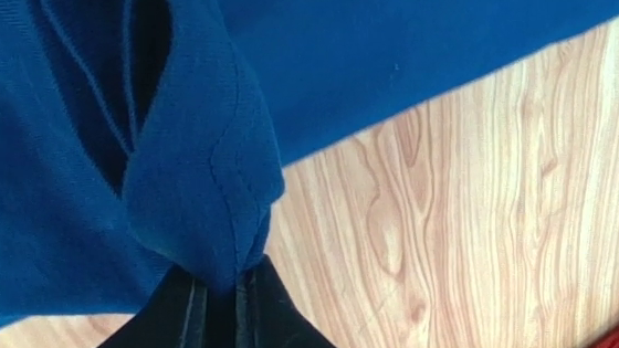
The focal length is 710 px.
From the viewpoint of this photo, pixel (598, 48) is 29.8 cm away.
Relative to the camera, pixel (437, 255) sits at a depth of 30.9 cm.
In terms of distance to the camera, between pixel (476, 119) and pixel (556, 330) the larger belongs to pixel (556, 330).
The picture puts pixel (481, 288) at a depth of 33.8 cm.
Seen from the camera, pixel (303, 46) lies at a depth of 22.0 cm.
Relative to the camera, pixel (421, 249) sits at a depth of 30.2 cm.
